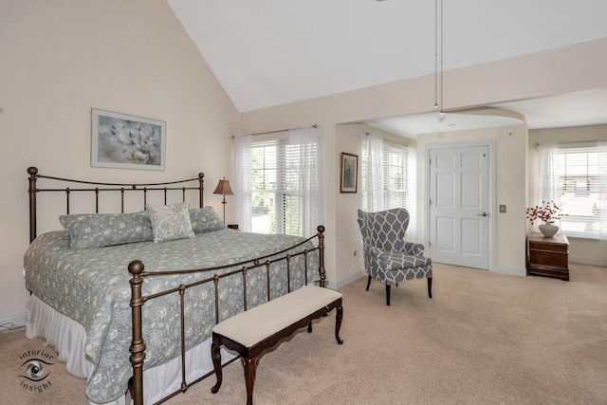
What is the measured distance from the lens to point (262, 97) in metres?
4.92

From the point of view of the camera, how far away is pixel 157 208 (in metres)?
3.55

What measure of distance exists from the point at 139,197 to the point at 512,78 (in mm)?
4412

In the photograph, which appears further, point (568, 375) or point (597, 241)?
point (597, 241)

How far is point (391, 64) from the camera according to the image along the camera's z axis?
3658 millimetres

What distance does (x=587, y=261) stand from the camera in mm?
5551

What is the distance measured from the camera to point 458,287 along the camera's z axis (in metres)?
4.39

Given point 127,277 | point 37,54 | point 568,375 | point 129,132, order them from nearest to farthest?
1. point 127,277
2. point 568,375
3. point 37,54
4. point 129,132

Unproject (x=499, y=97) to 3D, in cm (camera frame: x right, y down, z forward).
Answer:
(197, -106, 321)

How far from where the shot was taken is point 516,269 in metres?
5.03

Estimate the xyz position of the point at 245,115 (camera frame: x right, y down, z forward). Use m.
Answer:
(-0.98, -1.46, 5.35)

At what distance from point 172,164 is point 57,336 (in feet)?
8.08

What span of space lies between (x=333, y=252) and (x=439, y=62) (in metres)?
2.65

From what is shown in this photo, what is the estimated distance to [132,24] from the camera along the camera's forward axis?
393 centimetres

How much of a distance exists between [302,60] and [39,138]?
9.93 feet

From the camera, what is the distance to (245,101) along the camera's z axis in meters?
5.17

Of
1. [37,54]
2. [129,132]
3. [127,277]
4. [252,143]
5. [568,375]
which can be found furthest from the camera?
[252,143]

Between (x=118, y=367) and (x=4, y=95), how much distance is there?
292 centimetres

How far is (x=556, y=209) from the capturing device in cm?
565

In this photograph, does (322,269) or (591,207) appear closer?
(322,269)

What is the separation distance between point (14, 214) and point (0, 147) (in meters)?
0.65

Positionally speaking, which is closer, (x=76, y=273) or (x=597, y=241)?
(x=76, y=273)

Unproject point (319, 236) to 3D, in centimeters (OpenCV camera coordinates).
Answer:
(16, 35, 328)
